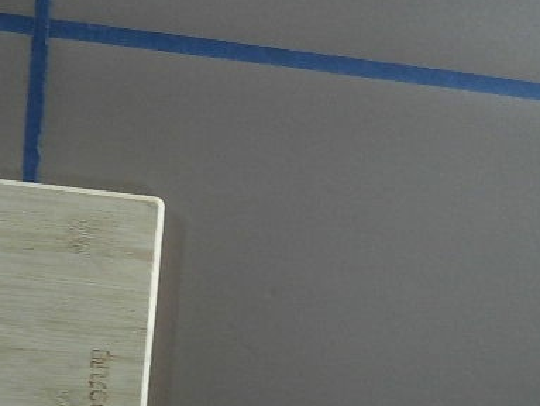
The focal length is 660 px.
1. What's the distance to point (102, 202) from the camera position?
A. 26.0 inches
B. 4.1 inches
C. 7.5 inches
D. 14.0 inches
D
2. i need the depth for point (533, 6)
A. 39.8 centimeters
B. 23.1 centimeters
A
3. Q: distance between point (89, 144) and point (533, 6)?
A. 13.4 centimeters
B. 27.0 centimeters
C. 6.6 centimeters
B
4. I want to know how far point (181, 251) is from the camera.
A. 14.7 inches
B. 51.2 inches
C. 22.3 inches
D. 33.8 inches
A
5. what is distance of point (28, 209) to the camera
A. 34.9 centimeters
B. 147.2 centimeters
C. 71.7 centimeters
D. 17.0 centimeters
A
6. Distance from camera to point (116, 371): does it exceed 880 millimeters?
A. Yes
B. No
B
